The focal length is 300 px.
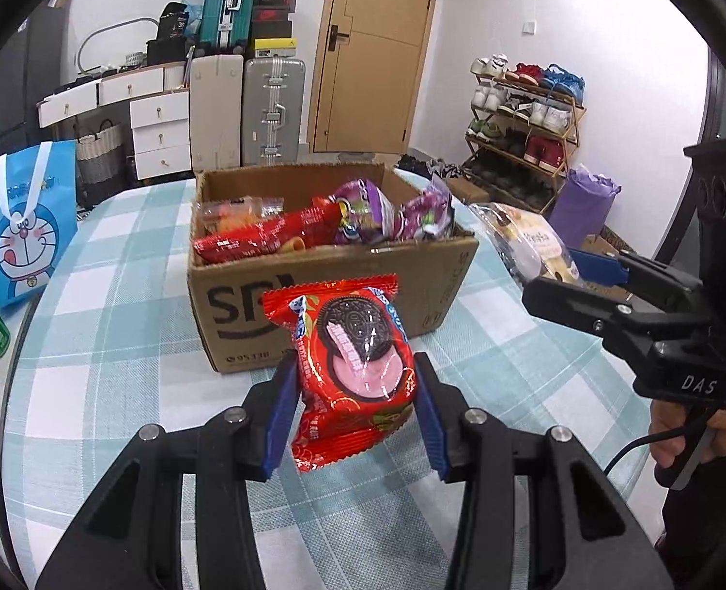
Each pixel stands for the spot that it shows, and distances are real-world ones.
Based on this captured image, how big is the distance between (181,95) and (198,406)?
223.1 cm

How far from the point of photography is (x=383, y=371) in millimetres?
107

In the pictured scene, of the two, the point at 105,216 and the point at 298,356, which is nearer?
the point at 298,356

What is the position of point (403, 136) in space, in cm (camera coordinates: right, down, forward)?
(48.3, -185.2, 314.2)

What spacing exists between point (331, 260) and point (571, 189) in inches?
77.76

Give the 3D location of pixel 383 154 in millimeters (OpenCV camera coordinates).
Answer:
(247, -1615, 3177)

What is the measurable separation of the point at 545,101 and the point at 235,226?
2312 mm

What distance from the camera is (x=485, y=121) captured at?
6.566 feet

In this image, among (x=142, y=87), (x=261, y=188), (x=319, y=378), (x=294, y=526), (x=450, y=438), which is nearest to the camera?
(x=450, y=438)

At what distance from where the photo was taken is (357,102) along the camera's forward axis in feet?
8.675

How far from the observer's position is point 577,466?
5.1 centimetres

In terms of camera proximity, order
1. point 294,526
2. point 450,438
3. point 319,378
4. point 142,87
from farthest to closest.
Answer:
point 142,87
point 294,526
point 319,378
point 450,438

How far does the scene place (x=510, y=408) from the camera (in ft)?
0.960

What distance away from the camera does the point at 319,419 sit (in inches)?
3.94

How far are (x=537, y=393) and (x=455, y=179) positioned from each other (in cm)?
221.1

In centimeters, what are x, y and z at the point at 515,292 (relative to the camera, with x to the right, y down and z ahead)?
(26.3, -0.1, 46.7)

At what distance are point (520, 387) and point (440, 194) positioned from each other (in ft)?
0.812

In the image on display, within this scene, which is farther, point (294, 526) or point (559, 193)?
point (559, 193)

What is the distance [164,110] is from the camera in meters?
1.465

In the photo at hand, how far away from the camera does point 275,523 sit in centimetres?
17.6

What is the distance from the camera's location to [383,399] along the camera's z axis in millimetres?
100

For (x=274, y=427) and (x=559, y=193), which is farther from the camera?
(x=559, y=193)

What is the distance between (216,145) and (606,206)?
2.754 meters
